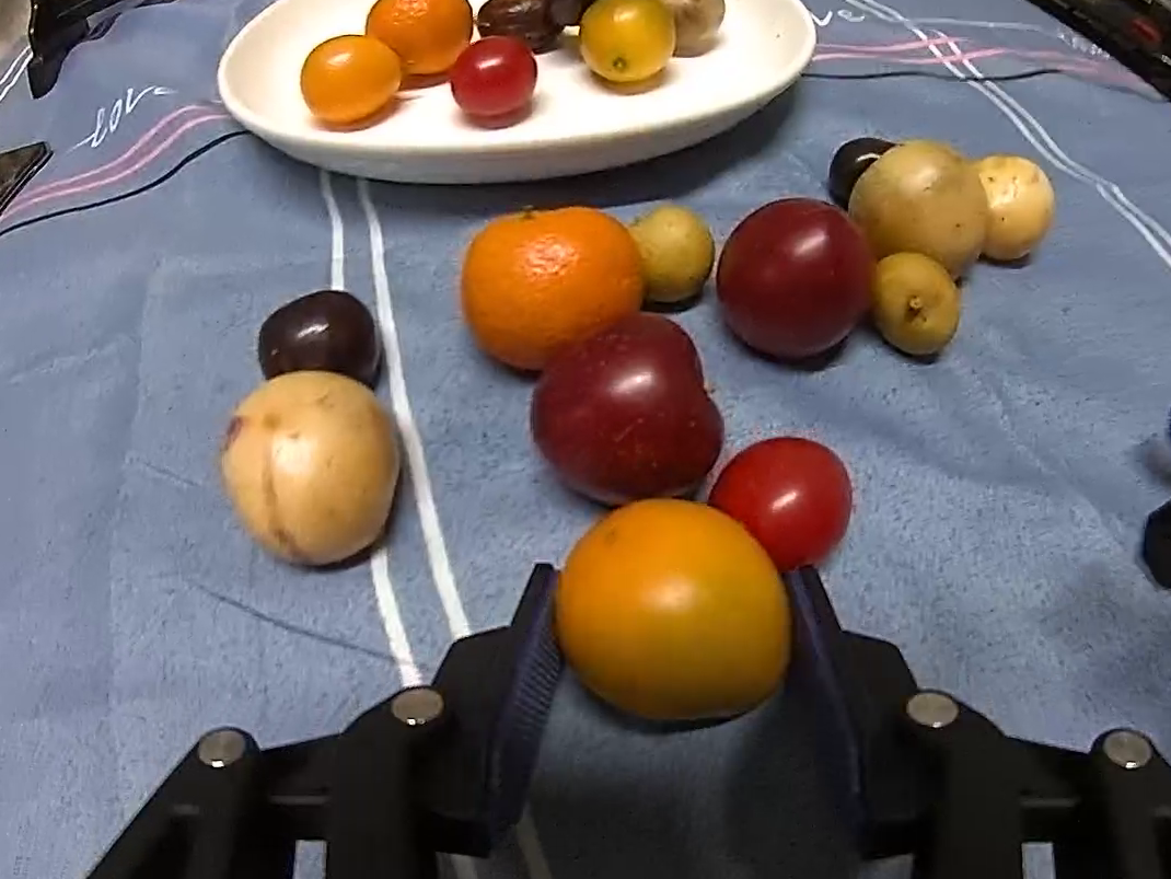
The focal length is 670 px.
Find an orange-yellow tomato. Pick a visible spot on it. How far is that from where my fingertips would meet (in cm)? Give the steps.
Where the fingertips would meet: pixel (669, 584), depth ≈ 13.1 cm
Orange-yellow tomato: pixel (674, 621), depth ≈ 9.8 cm
Forward = object depth - fingertip depth = 9.8 - 13.1 = -3.3 cm
Right of the fingertips ≈ 0.1 cm
Down from the fingertips ≈ -0.3 cm
Straight-line distance = √(forward² + right² + down²) = √((-3.3)² + 0.1² + (-0.3)²) = 3.3 cm
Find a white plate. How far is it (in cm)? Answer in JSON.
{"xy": [401, 151], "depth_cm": 16.9}
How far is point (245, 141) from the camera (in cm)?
20.9
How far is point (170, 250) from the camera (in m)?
0.182
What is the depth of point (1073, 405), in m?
0.175
